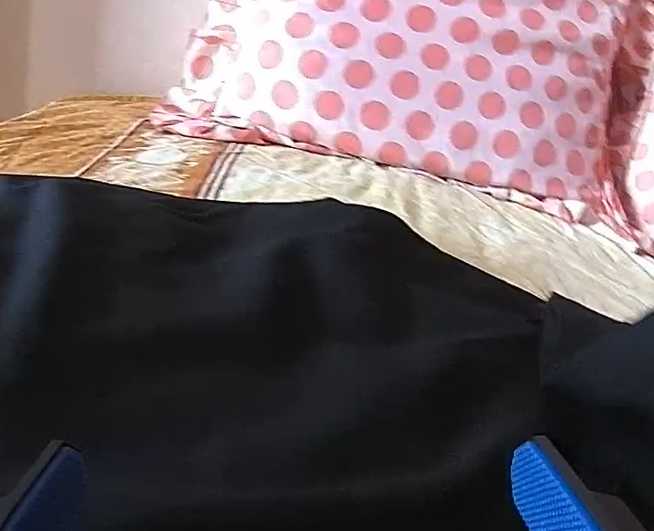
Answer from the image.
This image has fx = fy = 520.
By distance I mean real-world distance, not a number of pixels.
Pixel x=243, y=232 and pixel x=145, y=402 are 129 millimetres apart.
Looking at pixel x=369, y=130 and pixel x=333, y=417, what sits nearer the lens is pixel x=333, y=417.
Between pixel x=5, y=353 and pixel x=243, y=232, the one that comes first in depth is pixel x=5, y=353.
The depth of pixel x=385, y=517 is 144 millimetres.
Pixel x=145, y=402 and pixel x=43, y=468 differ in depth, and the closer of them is pixel x=43, y=468.
